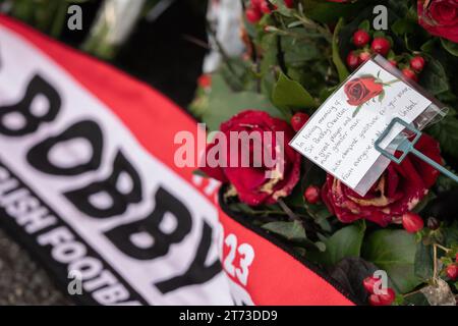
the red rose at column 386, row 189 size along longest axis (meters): 0.081
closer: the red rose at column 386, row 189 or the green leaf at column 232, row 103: red rose
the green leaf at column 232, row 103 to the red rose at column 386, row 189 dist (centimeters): 20.5
